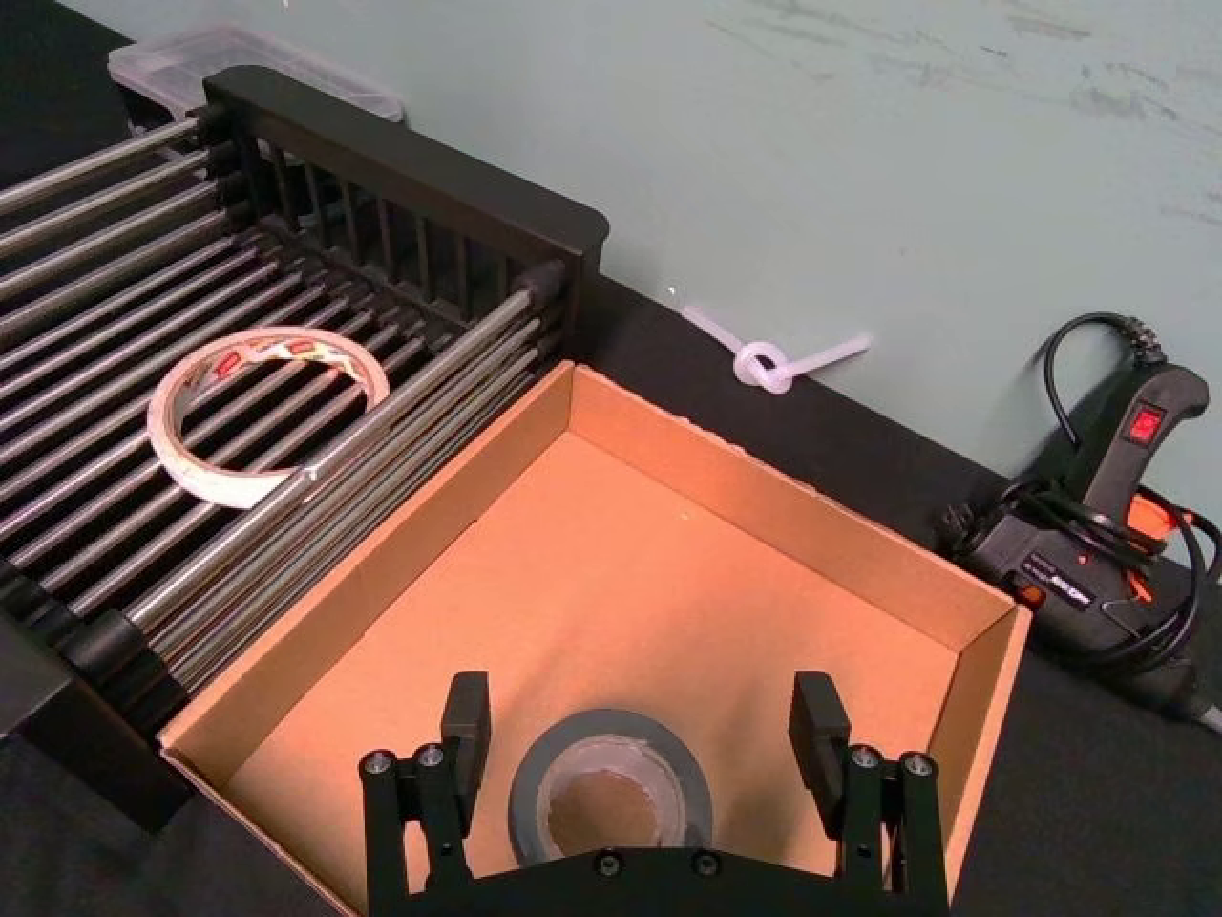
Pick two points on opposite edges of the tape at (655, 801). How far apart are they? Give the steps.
True size ~ 5.6 cm
Edge pixels: (511, 792), (701, 772)
Apparent size = sqrt((701 - 511)**2 + (792 - 772)**2) = 191 px
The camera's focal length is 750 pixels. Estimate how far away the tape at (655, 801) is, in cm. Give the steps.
Distance = focal length * true size / apparent size = 750 * 5.6 / 191 = 22.0 cm
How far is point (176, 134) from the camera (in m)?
0.337
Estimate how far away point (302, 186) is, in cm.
38.1
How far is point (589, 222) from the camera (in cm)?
29.7
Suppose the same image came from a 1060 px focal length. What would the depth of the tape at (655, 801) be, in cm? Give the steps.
Distance = focal length * true size / apparent size = 1060 * 5.6 / 191 = 31.1 cm
